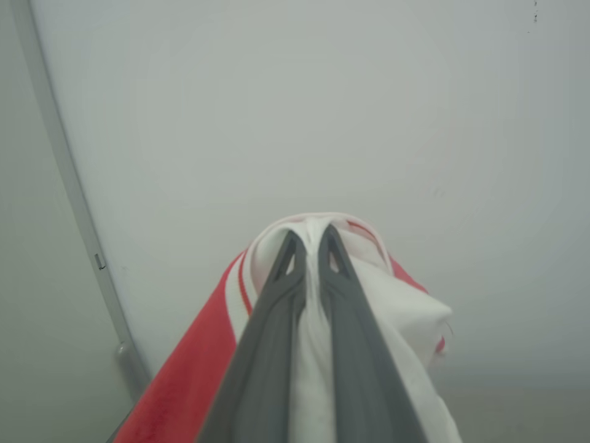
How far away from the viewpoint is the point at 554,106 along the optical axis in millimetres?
374

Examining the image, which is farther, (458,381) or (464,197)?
(458,381)

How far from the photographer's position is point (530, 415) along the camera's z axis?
0.359 meters

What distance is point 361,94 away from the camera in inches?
17.48

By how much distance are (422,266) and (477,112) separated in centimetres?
26.1

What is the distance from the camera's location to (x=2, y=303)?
485 mm

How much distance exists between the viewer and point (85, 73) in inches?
22.19

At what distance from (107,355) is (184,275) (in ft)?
0.824

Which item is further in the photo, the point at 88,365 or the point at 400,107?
the point at 88,365

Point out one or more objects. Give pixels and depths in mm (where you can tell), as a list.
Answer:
- grey vertical strip (75,197): 595 mm
- garment (192,369)

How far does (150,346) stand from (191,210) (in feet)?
1.245

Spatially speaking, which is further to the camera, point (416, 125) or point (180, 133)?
point (180, 133)

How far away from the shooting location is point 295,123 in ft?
1.594

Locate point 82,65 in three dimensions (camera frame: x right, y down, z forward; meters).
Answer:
(-0.388, -0.285, 0.559)

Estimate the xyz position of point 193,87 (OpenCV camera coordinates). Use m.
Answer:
(-0.170, -0.227, 0.514)

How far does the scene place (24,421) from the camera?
0.519 meters

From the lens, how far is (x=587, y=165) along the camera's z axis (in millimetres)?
384

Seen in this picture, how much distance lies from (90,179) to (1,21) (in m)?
0.287
